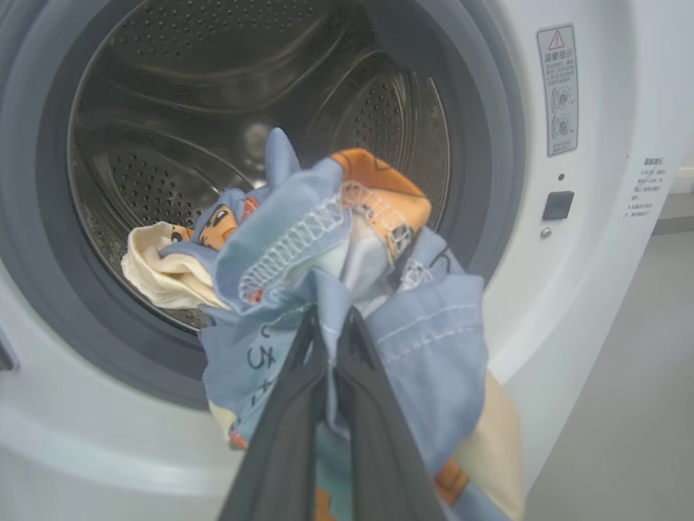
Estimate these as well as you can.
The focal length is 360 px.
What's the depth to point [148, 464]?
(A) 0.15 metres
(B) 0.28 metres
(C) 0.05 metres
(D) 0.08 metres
B
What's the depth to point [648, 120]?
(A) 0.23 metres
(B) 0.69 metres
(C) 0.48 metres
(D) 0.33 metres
A
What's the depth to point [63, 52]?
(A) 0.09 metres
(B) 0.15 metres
B
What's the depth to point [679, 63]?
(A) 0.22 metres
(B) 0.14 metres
A
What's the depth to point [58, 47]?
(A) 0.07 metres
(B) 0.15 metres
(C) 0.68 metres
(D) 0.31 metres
B
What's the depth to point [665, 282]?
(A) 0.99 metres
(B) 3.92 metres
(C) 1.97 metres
A
